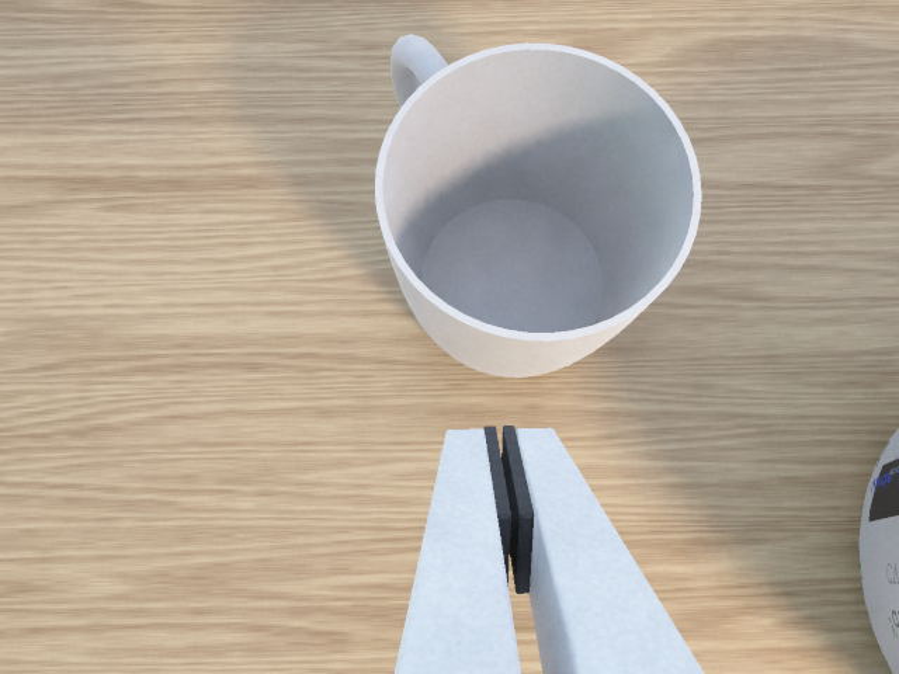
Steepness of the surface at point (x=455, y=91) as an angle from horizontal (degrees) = 90
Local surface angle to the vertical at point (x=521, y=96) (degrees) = 1
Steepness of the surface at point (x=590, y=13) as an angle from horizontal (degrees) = 0
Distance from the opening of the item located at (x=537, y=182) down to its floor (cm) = 8.3
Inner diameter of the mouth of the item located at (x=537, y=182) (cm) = 8.4
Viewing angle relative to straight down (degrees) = 14
